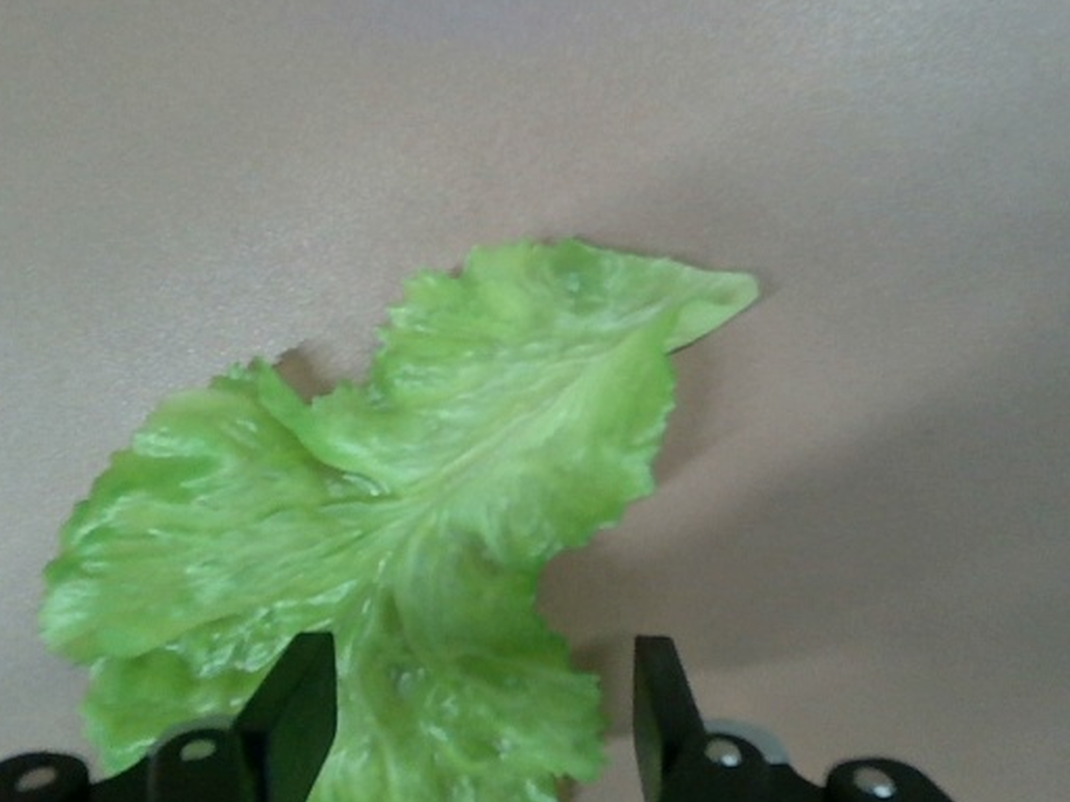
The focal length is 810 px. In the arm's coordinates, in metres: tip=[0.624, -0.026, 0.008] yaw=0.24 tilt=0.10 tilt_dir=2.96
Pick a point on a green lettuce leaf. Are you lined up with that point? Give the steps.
Green lettuce leaf: at (392, 513)
Spot straight below the gripper: (489, 675)
Error right in the image ≈ -0.017 m
Error up in the image ≈ 0.034 m
Image right, in the arm's axes = (cos(yaw), sin(yaw)) = (cos(0.24), sin(0.24)) = (0.971, 0.238)
Image up, in the arm's axes = (-sin(yaw), cos(yaw)) = (-0.238, 0.971)
Move = error right × image right + error up × image up = -0.017 × (0.971, 0.238) + 0.034 × (-0.238, 0.971) = (-0.025, 0.029) m
Target = tip + move = (0.624, -0.026) + (-0.025, 0.029) = (0.599, 0.003) m
Distance to move = √((-0.025)² + 0.029²) = 0.038 m
Lined up (within 0.02 m)? 0.038 ≥ 0.02, so no
